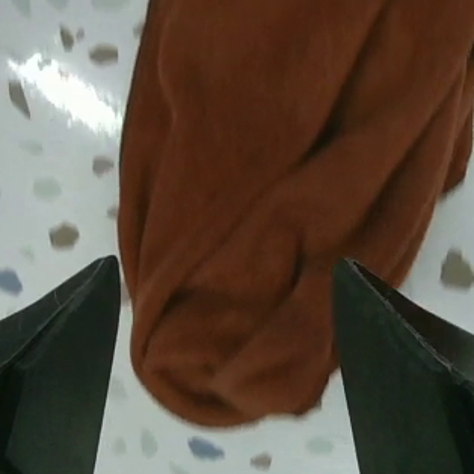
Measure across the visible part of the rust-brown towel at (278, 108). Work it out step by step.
Actual size ≈ 14.8 cm
Opposite edges: (134, 77), (470, 151)
Size in pixels = sqrt((470 - 134)^2 + (151 - 77)^2) = 344 px
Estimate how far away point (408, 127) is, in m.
0.221
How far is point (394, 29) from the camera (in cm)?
21.5
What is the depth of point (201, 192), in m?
0.246
